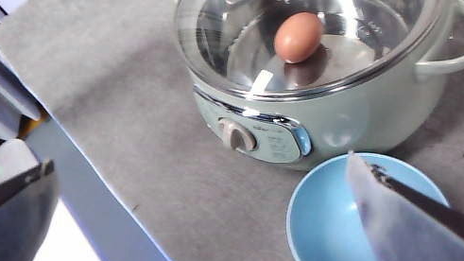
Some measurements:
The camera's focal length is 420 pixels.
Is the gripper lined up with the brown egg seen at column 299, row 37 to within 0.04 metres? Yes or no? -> no
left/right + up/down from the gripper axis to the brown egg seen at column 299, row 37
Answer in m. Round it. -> right by 0.09 metres, down by 0.03 metres
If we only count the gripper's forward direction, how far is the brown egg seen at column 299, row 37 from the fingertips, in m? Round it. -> 0.30 metres
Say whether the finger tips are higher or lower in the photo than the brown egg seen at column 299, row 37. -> lower
